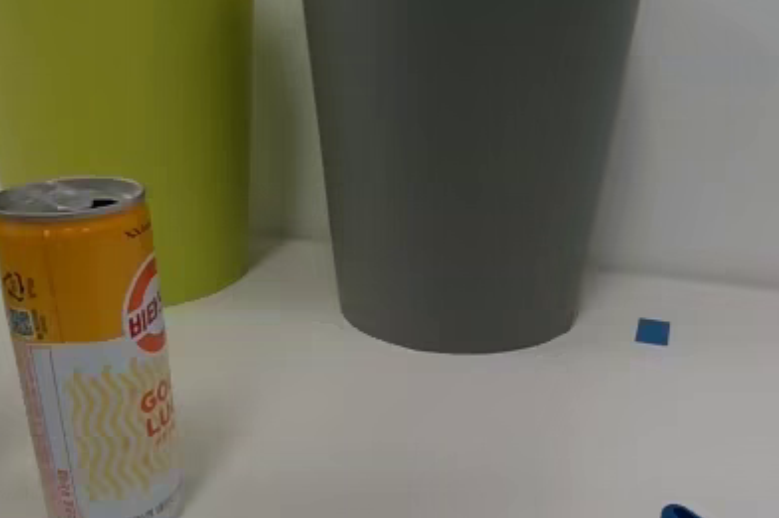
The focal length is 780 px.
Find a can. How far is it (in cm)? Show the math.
Location: (90, 360)
Opposite edges: (19, 376), (166, 347)
Apparent size = sqrt((166 - 19)^2 + (376 - 347)^2) = 150 px
Real size ≈ 5.1 cm
Depth = focal length * real size / apparent size = 780 * 5.1 / 150 = 26.5 cm
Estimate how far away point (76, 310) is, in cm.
25.8
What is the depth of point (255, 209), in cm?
66.1
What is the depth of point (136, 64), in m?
0.449
